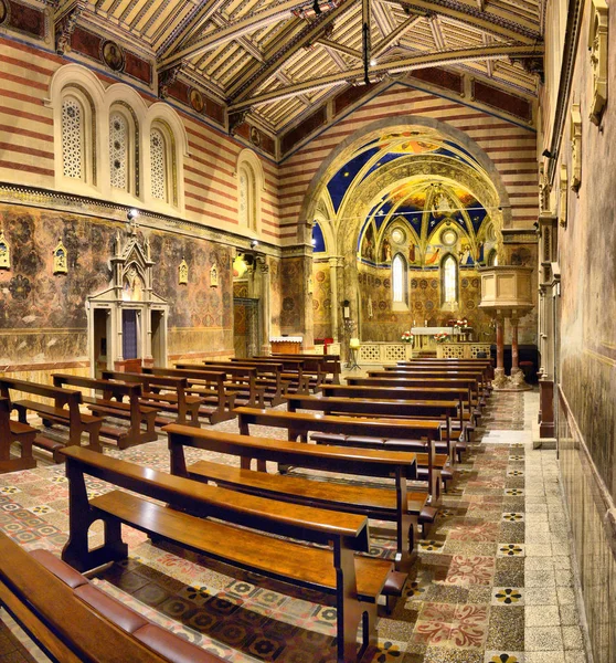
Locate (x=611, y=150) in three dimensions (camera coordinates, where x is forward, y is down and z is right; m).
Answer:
(2.28, -0.79, 1.33)

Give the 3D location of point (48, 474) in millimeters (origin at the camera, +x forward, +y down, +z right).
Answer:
(6121, 1689, -3072)

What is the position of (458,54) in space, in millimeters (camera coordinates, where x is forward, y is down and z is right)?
(13961, -7453, 4061)

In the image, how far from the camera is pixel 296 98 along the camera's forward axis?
18406 millimetres

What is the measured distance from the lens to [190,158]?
1501 cm

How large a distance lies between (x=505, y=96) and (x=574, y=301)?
1522cm

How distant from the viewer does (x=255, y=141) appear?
60.1ft

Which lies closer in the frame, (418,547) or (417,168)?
(418,547)

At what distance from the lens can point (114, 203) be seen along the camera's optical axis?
1215 centimetres

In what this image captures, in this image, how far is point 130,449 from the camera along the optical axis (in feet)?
24.3

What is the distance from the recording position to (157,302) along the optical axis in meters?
13.3

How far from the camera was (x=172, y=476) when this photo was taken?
328 cm

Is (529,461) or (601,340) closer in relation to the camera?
(601,340)

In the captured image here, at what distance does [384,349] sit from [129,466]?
18982 mm

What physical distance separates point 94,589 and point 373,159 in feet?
73.2

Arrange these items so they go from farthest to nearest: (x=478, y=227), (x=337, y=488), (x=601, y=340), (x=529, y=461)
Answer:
(x=478, y=227)
(x=529, y=461)
(x=337, y=488)
(x=601, y=340)

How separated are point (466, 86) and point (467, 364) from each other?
420 inches

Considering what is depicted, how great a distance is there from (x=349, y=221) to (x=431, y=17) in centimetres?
1159

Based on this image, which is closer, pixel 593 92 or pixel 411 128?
pixel 593 92

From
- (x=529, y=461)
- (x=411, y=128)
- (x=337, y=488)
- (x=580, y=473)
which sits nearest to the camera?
(x=580, y=473)

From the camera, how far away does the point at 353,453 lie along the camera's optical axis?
3762 mm

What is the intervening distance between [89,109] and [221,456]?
929cm

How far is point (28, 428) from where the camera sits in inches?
255
